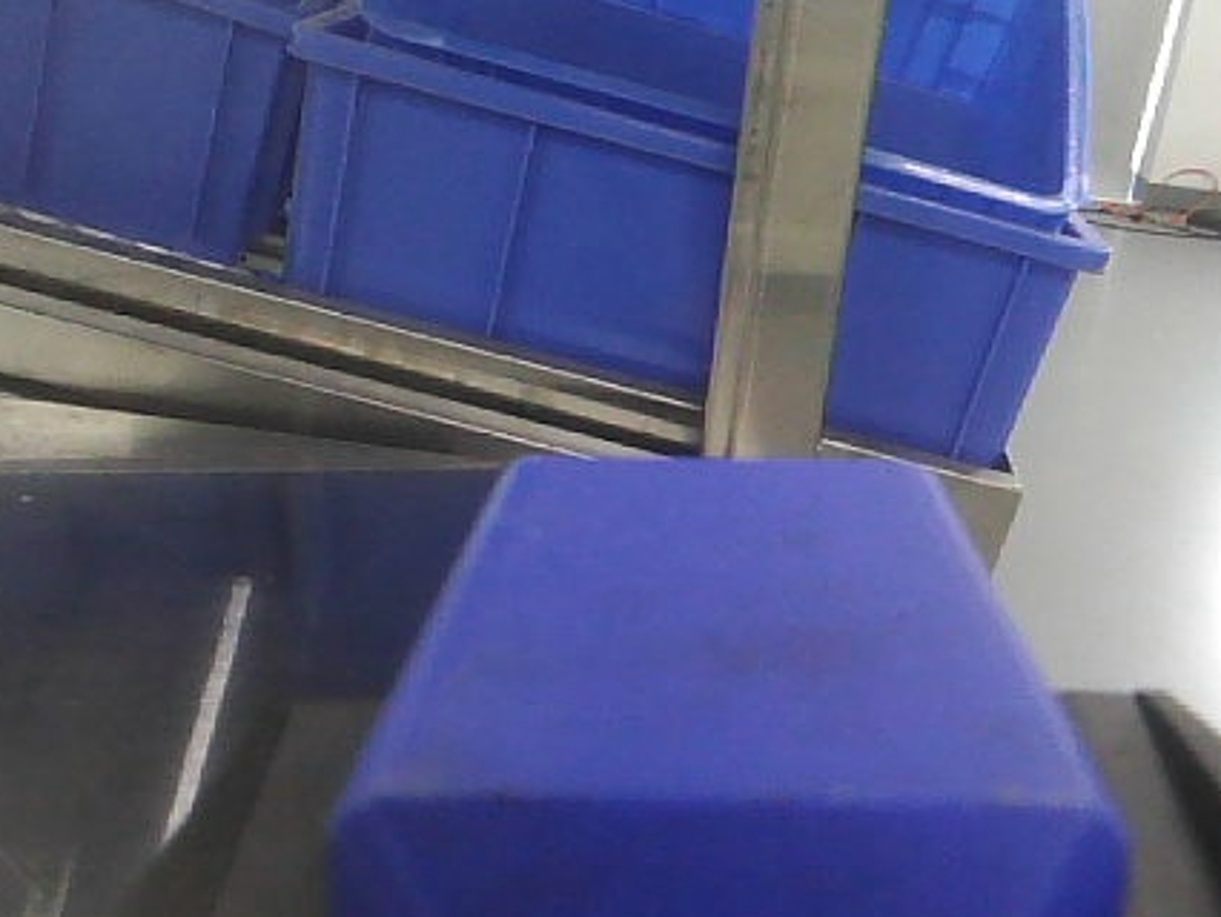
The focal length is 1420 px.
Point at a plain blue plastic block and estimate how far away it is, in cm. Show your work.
Position in the image: (729, 841)
Opposite edges: (345, 799), (1107, 799)
Apparent size = 1107 - 345 = 762 px
Real size ~ 3.8 cm
Depth = focal length * real size / apparent size = 1420 * 3.8 / 762 = 7.1 cm
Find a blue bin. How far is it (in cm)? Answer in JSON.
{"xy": [47, 30], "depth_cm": 83.3}
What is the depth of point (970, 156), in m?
1.103
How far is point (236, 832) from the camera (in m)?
0.092
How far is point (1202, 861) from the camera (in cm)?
9.1
